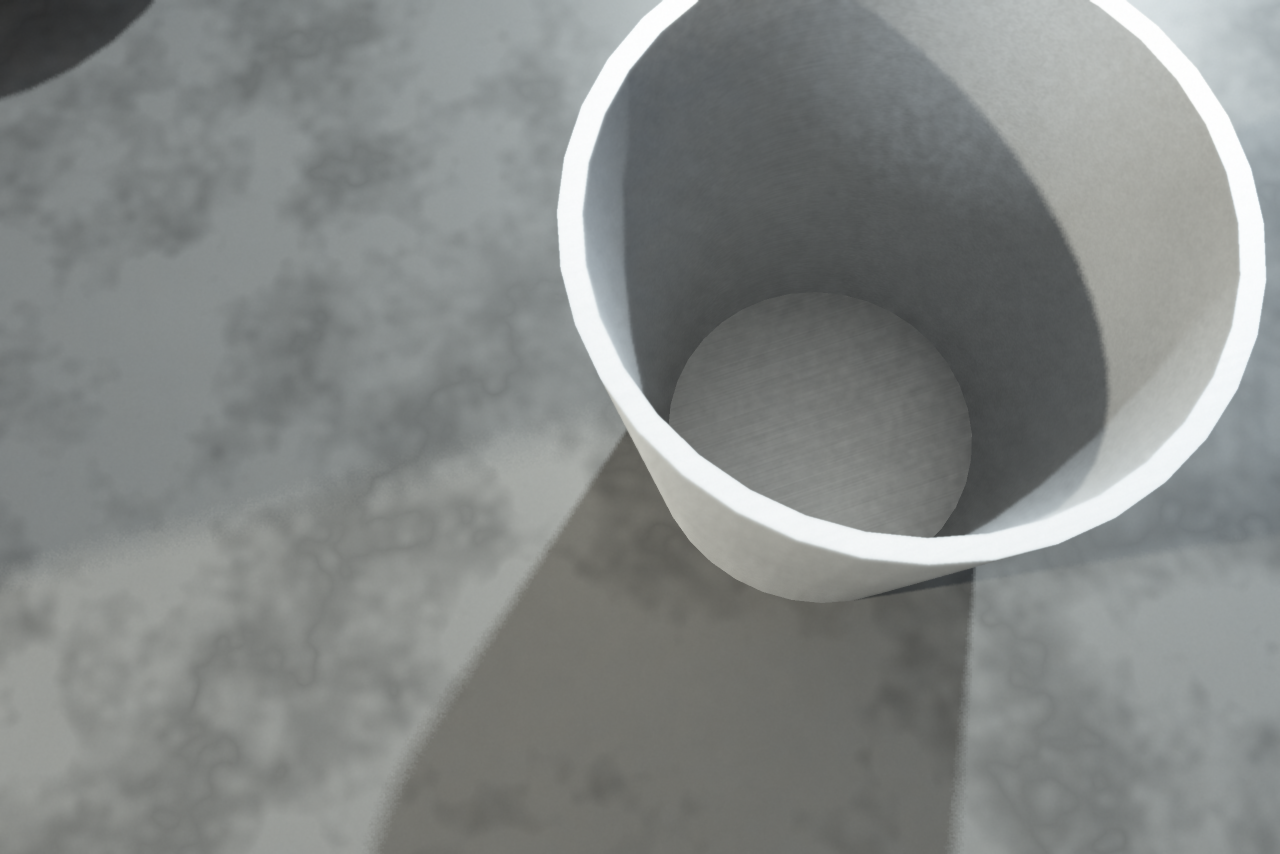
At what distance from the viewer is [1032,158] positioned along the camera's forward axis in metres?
0.209

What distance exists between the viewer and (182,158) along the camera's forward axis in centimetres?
27.3

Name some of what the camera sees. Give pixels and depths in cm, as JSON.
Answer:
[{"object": "cup", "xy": [906, 275], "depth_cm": 24.9}]

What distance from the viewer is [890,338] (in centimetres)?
25.9

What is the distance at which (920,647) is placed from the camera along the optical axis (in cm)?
24.5

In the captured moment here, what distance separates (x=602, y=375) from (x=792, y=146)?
73mm

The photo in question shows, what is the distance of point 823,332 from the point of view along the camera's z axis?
0.259 m

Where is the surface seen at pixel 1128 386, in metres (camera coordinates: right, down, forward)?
(0.067, -0.006, 0.193)

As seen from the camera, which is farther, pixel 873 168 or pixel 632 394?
pixel 873 168

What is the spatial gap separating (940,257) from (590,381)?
0.219ft

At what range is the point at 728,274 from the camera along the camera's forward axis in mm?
246

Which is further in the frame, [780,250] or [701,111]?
[780,250]

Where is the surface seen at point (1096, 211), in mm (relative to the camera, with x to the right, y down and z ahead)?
(66, -31, 203)

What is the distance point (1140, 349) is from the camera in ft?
0.633

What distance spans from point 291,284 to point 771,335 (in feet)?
0.297

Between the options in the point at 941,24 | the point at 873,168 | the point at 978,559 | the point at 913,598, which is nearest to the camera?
the point at 978,559

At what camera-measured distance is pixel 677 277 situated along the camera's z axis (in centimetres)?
23.1

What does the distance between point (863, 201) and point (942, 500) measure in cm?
5.5
